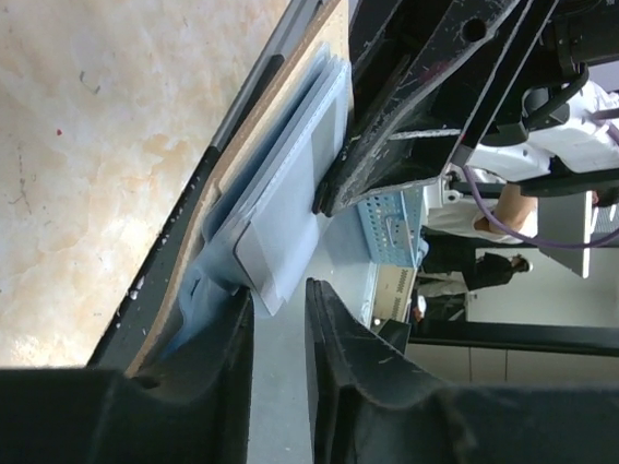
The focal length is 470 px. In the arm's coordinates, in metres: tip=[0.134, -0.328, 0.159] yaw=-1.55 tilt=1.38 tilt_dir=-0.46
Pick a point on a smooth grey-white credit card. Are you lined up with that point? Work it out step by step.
Smooth grey-white credit card: at (287, 203)
Going straight down, the gripper lands at: (271, 292)
Error right in the picture: about -0.020 m, ignoring height (the point only appears right of the landing spot because of the viewpoint)
Error up in the picture: about 0.022 m
Picture right, in the arm's axes = (cos(yaw), sin(yaw)) = (cos(-1.55), sin(-1.55)) = (0.021, -1.000)
Picture up, in the arm's axes = (-sin(yaw), cos(yaw)) = (1.000, 0.021)
Move = error right * picture right + error up * picture up = -0.020 * (0.021, -1.000) + 0.022 * (1.000, 0.021) = (0.022, 0.020) m
Target = tip + move = (0.134, -0.328) + (0.022, 0.020) = (0.156, -0.308) m
Distance to move = sqrt(0.022^2 + 0.020^2) = 0.030 m
Lined up (within 0.02 m)? 0.030 >= 0.02, so no
